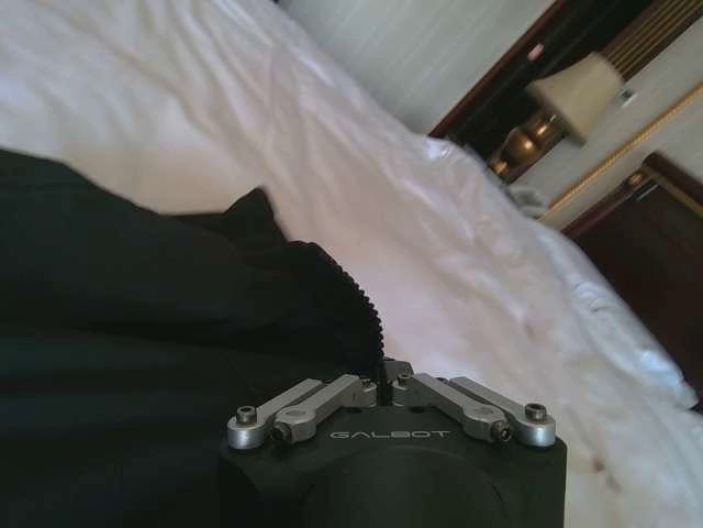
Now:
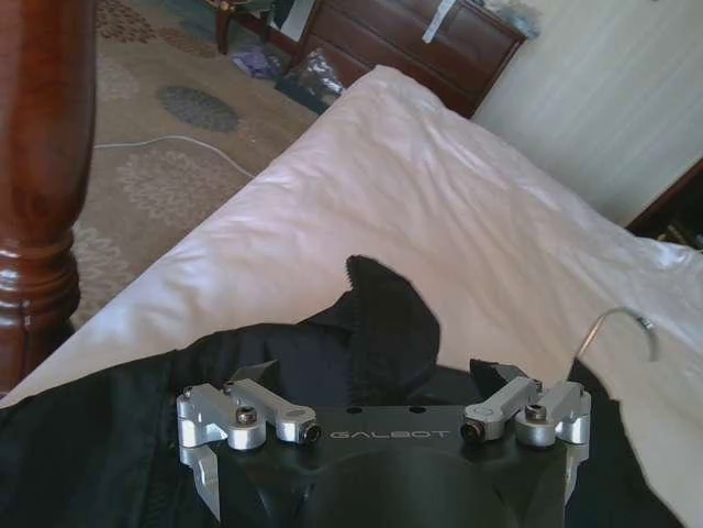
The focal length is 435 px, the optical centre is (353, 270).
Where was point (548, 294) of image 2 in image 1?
[291, 133]
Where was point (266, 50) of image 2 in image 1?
out of view
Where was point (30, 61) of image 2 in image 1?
out of view
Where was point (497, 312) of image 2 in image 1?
[212, 127]
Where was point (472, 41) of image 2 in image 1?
out of view
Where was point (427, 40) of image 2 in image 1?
out of view
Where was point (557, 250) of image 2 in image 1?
[318, 110]
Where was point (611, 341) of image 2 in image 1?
[353, 185]
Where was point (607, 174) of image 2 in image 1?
[404, 93]
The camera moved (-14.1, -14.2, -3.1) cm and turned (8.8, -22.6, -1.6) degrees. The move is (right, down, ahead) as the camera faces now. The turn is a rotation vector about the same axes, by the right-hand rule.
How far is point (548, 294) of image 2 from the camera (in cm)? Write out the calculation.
Match in image 1: (291, 133)
Lens distortion: small
With the camera's turn undone = (291, 133) rotated by (-8.8, 22.6, 1.6) degrees = (468, 203)
Shift in y = 203 - 294 = -91 px
Pixels from centre = 203 - 270 = -67 px
Depth = (focal length · move down - pixels from centre · move ahead) / shift = (435 · (-14.2) - (-67) · (-3.1)) / (-91) = (-6177 - 207.7) / (-91) = -6384.7 / (-91) = 70.2 cm
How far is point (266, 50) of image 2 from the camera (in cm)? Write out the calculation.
Match in image 1: out of view, so can't triangulate
Depth by eye ≈ 277.6 cm
